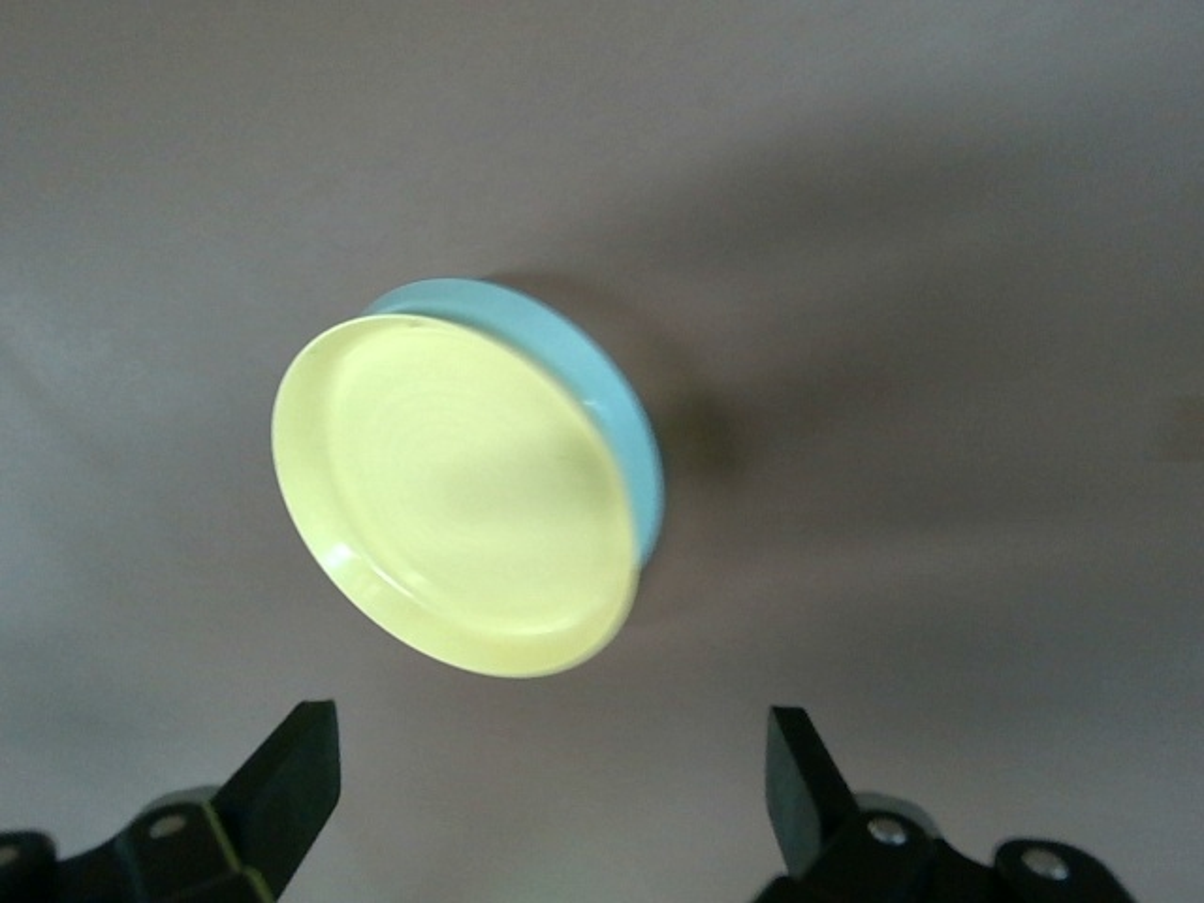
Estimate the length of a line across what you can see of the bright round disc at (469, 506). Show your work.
True span ~ 17.2 cm
Opposite edges: (308, 345), (605, 642)
Span in pixels = sqrt((605 - 308)**2 + (642 - 345)**2) = 420 px
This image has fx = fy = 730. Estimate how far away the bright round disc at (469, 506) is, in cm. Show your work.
Distance from the camera = focal length * true span / span in pixels = 730 * 17.2 / 420 = 29.9 cm
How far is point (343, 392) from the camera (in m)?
0.32
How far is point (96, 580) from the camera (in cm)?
56.5
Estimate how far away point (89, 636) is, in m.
0.61
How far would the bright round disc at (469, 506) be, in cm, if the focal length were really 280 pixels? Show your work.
Distance from the camera = focal length * true span / span in pixels = 280 * 17.2 / 420 = 11.5 cm
